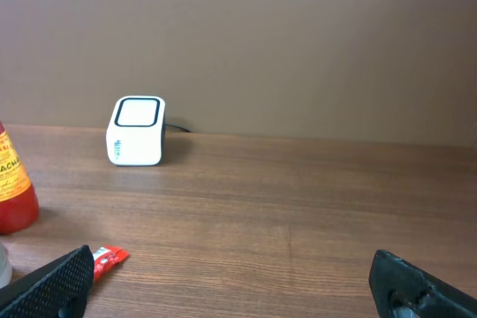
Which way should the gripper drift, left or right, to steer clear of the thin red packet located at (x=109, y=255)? Right
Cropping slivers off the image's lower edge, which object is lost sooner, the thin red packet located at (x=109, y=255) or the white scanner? The thin red packet
